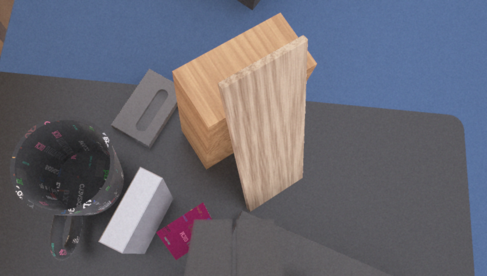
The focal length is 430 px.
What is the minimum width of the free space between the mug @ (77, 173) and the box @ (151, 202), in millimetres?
23 millimeters
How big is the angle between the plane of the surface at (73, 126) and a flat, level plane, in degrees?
86°
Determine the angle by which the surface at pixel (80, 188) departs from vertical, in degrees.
90°
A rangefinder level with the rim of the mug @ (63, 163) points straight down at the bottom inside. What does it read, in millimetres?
81 millimeters
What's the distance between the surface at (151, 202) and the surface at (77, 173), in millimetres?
144 millimeters
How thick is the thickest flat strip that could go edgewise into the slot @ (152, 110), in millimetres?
12 millimeters
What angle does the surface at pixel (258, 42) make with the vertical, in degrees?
90°
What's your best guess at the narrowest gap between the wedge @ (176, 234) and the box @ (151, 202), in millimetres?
5 millimeters
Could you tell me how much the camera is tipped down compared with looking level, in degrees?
74°
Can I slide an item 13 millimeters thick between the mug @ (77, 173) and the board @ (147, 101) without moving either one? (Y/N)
Y
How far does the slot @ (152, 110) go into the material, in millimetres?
6 millimeters
